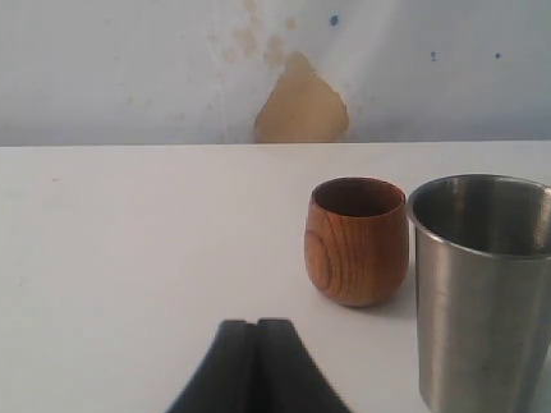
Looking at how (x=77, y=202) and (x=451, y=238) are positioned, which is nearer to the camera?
(x=451, y=238)

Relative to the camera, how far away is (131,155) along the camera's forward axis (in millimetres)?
702

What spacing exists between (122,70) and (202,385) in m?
0.669

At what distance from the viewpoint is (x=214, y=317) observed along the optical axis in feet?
1.445

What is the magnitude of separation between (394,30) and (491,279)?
457 millimetres

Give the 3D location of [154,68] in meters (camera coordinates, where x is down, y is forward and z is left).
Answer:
(-0.158, 0.711, 0.139)

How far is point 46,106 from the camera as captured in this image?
0.733 metres

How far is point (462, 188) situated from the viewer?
0.356 meters

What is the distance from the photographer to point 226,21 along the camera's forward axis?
26.99 inches

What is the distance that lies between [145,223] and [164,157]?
150mm

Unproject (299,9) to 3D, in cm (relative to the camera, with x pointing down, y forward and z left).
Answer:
(-21.4, 68.1, -2.6)

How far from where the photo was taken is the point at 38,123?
0.742 m

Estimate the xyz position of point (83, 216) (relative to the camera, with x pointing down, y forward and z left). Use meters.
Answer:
(0.009, 0.573, 0.177)

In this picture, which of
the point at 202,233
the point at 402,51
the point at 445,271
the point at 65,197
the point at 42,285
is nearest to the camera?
the point at 445,271

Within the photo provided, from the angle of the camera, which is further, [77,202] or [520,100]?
[520,100]

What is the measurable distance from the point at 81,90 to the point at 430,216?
50.8cm

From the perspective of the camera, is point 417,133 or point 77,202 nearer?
point 77,202

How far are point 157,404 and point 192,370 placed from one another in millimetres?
33

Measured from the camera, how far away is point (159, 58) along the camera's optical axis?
705 mm

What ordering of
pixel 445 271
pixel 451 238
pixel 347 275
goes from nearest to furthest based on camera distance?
pixel 445 271 < pixel 451 238 < pixel 347 275

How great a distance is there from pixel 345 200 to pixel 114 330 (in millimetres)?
186

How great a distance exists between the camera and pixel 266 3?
67.7 centimetres

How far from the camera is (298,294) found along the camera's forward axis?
465mm
